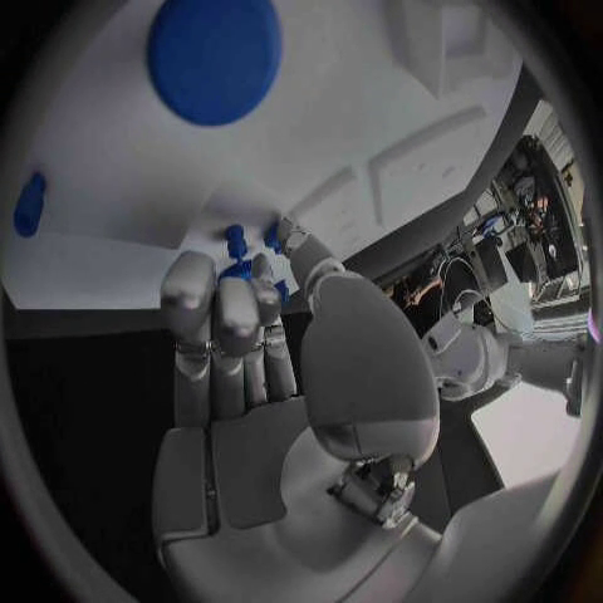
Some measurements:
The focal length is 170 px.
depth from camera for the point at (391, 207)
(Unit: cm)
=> 15.2
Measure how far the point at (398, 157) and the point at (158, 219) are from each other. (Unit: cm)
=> 15.3
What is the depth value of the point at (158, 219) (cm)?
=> 7.0
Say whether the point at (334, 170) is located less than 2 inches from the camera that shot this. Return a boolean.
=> False
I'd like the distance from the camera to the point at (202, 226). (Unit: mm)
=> 96
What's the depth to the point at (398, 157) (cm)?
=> 8.9
